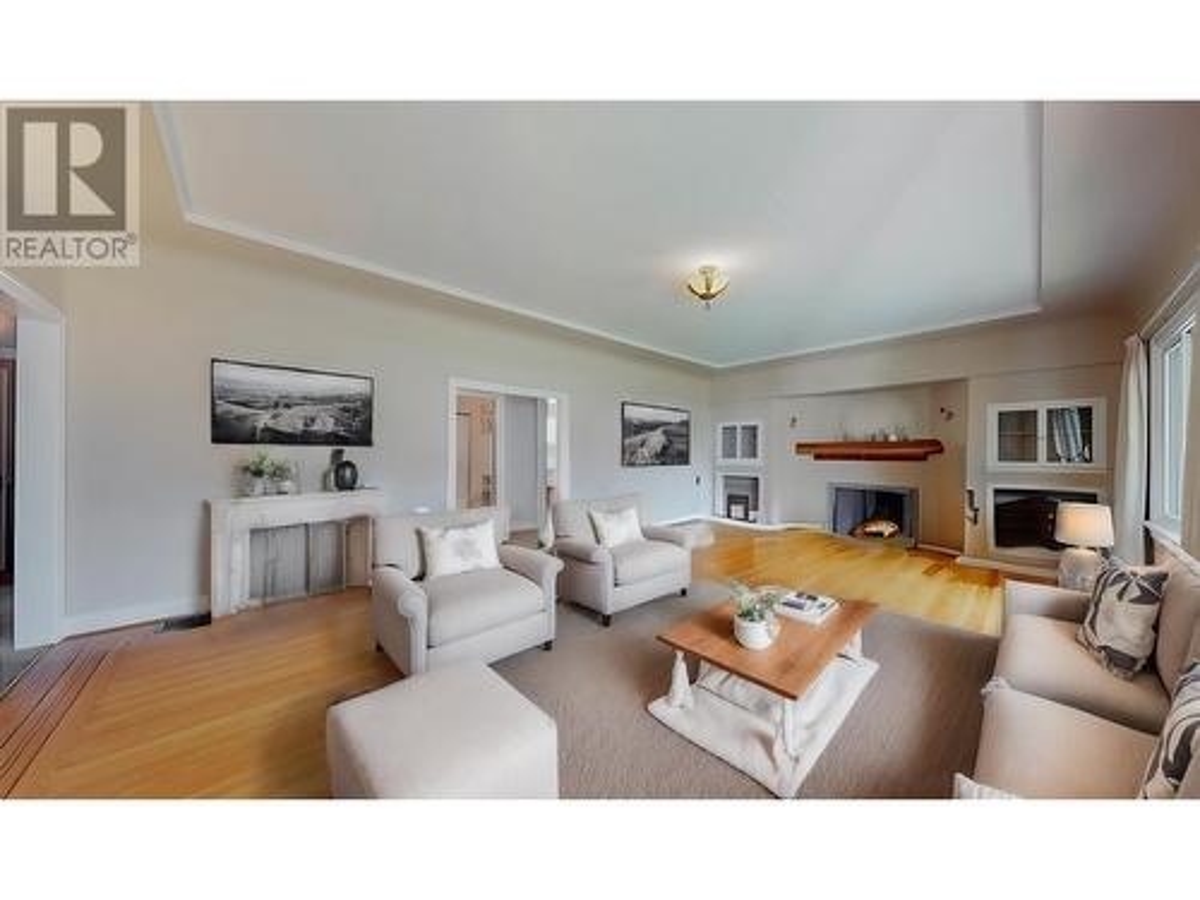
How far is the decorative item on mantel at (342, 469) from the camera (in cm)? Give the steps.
Edge pixels: (342, 448), (342, 491)
Actual size ≈ 36.9 cm
Apparent size = 491 − 448 = 43 px
Focal length ≈ 410 px
Distance = focal length × actual size ÷ apparent size = 410 × 36.9 ÷ 43 = 351.8 cm
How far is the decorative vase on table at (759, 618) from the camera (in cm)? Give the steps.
Edge pixels: (756, 587), (756, 651)
Actual size ≈ 28.9 cm
Apparent size = 651 − 587 = 64 px
Distance = focal length × actual size ÷ apparent size = 410 × 28.9 ÷ 64 = 185.1 cm
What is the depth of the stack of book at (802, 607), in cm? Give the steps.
Edge pixels: (777, 599), (836, 609)
Actual size ≈ 32.2 cm
Apparent size = √((836 − 777)² + (609 − 599)²) = 60 px
Distance = focal length × actual size ÷ apparent size = 410 × 32.2 ÷ 60 = 220.0 cm
